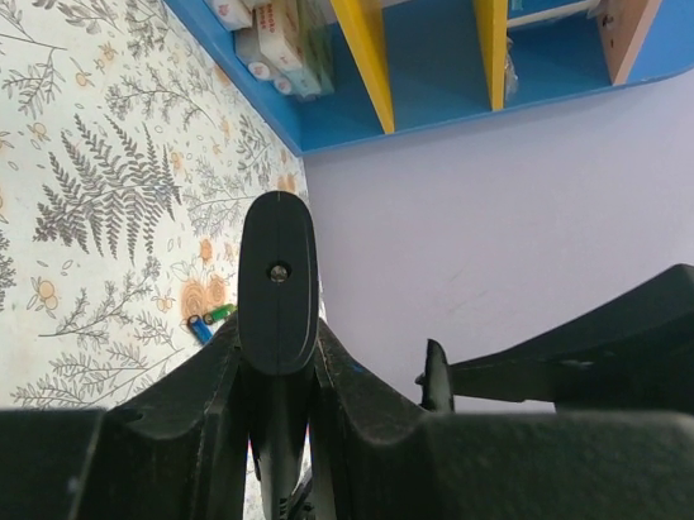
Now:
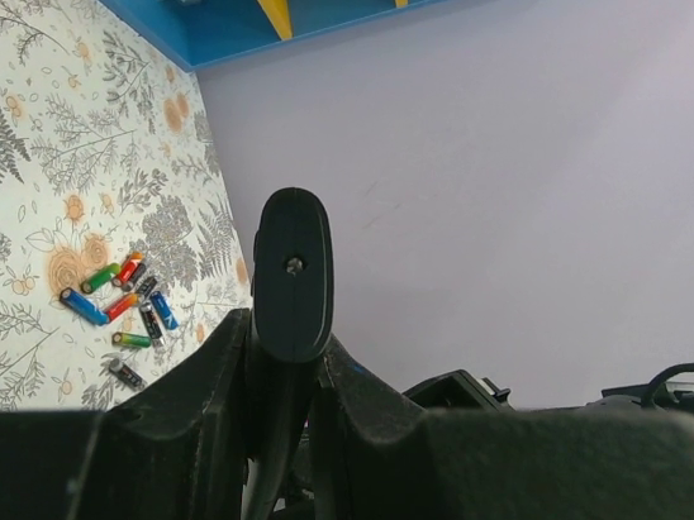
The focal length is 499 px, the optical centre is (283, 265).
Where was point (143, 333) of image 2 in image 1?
hidden
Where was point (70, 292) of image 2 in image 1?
[196, 319]
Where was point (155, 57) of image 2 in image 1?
[274, 141]
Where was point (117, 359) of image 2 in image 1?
hidden
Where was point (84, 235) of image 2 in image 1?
[210, 275]
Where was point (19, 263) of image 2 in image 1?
[163, 285]
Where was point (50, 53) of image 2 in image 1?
[203, 125]
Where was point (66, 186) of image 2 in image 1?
[202, 231]
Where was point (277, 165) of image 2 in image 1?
[368, 246]
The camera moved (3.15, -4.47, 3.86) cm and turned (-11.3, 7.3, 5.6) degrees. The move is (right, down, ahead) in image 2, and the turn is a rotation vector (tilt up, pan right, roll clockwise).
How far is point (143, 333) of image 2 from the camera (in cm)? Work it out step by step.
Match in image 1: hidden, so can't triangulate
Estimated depth ≈ 44.0 cm
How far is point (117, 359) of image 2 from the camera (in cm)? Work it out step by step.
Match in image 1: hidden, so can't triangulate
Estimated depth ≈ 38.6 cm
